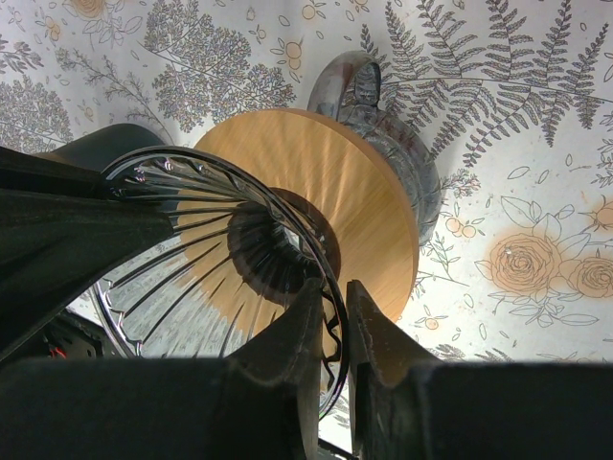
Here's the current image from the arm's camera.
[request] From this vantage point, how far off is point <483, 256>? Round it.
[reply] approx. 10 in
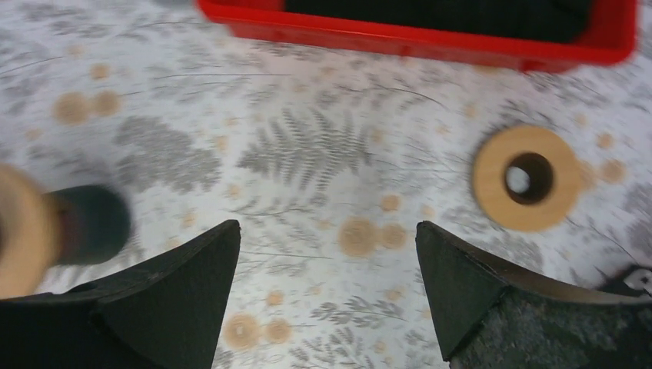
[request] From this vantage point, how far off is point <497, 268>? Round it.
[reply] approx. 4 in
